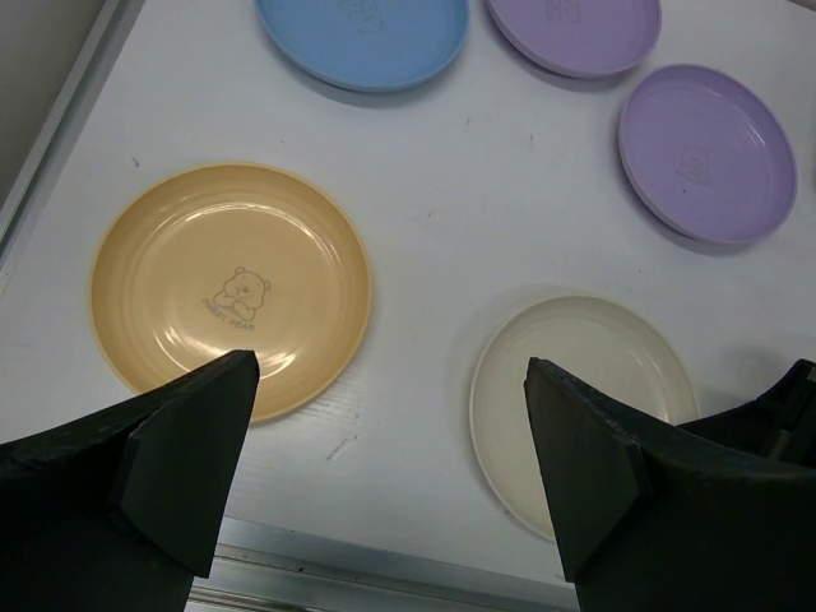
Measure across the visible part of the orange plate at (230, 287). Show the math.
Real size: about 19.7 cm
Edges: (97, 253), (367, 319)
Size in the image = sqrt((367 - 97)^2 + (319 - 253)^2) = 278 px
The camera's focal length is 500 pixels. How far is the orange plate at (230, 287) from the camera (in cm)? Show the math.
Depth = focal length * real size / size in the image = 500 * 19.7 / 278 = 35.4 cm
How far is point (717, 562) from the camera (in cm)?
6.1
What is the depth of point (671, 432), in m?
0.089
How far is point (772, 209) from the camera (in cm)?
50.6
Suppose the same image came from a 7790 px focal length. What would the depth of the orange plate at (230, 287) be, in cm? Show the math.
Depth = focal length * real size / size in the image = 7790 * 19.7 / 278 = 552.0 cm
